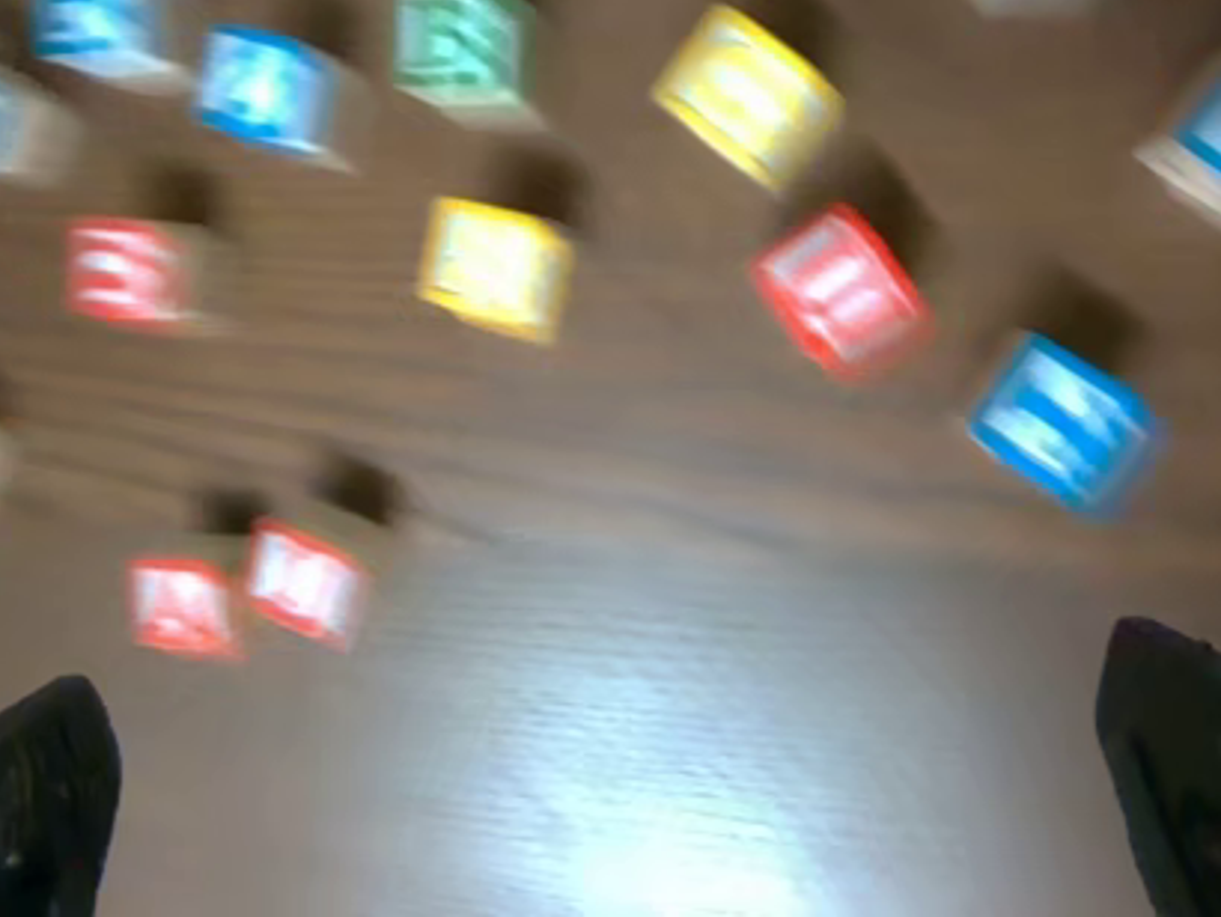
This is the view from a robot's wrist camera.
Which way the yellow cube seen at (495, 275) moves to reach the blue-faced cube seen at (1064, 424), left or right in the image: right.
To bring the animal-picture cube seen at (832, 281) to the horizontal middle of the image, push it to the left.
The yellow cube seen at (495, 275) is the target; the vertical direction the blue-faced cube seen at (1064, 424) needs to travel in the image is up.
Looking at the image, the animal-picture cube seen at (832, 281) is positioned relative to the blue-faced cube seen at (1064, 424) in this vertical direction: up.
